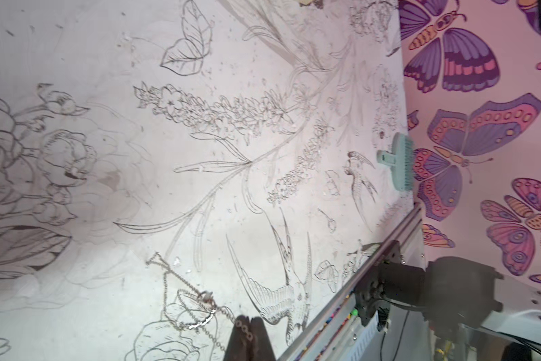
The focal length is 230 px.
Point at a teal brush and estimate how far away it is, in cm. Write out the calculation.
Pixel: (398, 158)
Edge pixels: (395, 135), (395, 187)
Apparent span = 187 − 135 = 52 px
Real span ≈ 10.7 cm
Depth = focal length × real span / apparent span = 230 × 10.7 / 52 = 47.3 cm
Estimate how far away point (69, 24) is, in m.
0.14
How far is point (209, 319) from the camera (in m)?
0.21
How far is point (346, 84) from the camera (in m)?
0.36
